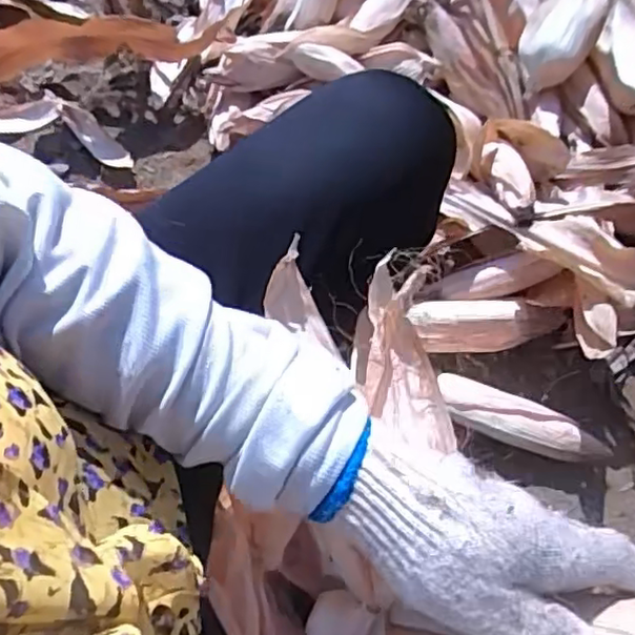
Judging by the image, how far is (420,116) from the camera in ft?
1.54

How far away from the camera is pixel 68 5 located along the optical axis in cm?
112.1

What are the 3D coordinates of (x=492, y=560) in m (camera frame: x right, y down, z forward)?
(0.077, 0.107, 0.300)

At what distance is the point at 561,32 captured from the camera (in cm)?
90.4

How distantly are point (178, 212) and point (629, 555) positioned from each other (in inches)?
12.86

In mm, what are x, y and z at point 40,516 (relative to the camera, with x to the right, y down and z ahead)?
(-96, 69, 235)

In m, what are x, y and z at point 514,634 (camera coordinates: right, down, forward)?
(0.087, 0.141, 0.302)

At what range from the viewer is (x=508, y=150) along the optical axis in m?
0.89

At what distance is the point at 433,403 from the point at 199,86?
0.79m

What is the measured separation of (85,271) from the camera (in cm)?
29.8

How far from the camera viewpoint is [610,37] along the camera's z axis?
96.0cm

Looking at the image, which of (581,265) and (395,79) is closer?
(395,79)

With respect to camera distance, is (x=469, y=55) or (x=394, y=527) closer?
(x=394, y=527)

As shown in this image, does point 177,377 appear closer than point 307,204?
Yes

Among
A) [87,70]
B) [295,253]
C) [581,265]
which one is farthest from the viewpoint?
[87,70]

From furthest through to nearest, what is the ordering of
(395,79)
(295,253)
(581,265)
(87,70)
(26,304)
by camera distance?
(87,70)
(581,265)
(395,79)
(295,253)
(26,304)

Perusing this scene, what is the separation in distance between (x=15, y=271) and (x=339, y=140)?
0.24 m

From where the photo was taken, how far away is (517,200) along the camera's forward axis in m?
0.82

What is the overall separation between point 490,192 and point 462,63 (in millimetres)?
219

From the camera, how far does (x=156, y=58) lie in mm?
989

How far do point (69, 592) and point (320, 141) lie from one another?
1.062 ft

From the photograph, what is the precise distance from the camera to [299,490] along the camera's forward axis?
12.15 inches

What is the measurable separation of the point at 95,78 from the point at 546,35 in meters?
0.67
